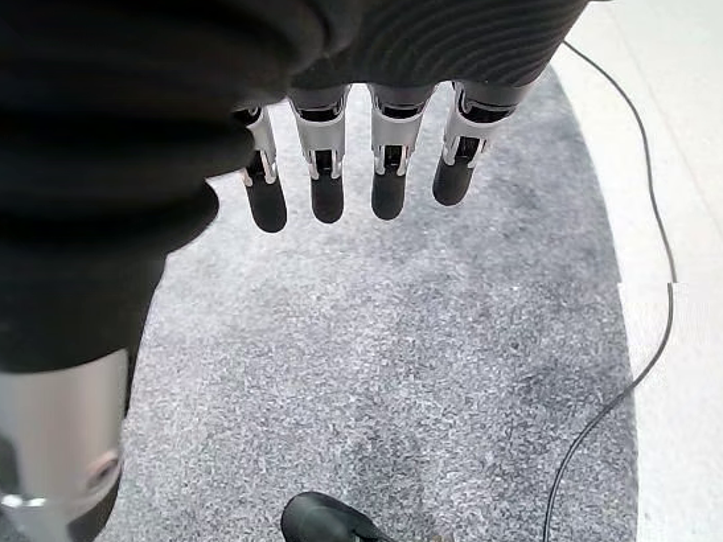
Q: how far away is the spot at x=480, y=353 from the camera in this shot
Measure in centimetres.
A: The depth is 57.0 centimetres.
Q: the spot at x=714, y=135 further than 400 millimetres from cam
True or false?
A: true
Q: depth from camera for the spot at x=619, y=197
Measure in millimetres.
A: 707 millimetres or so.
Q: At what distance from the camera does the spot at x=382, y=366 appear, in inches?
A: Depth: 22.3 inches.
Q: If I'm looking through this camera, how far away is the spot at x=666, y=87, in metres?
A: That's 0.844 metres.
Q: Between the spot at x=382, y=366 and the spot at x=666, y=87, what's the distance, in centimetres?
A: About 78.7 centimetres, straight-line.
